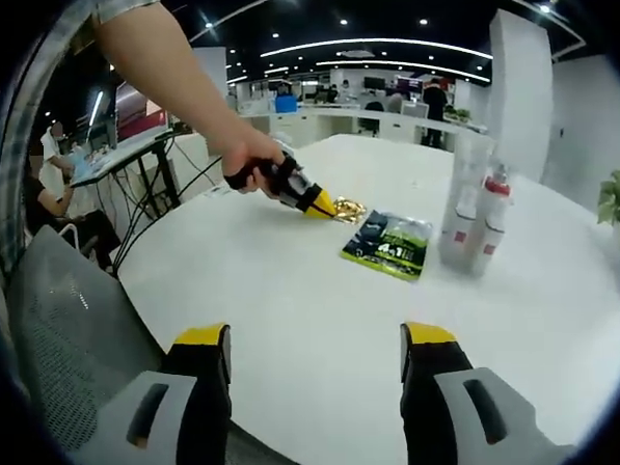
Q: how about the round white table located at (292, 297), is it farther than 0.4 m from the camera
Answer yes or no.
A: No.
Q: Depth of the spot at pixel (272, 255) minus depth of the spot at pixel (294, 405)? Answer in a sentence.
A: Taking the spot at pixel (294, 405) as the reference, the spot at pixel (272, 255) is farther away by 0.169 m.
Q: Measure the crinkled gold foil sachet located at (348, 209) to the round white table located at (292, 297), straight line. Answer in a sentence.
A: The 3D distance between the crinkled gold foil sachet located at (348, 209) and the round white table located at (292, 297) comes to 0.219 m.
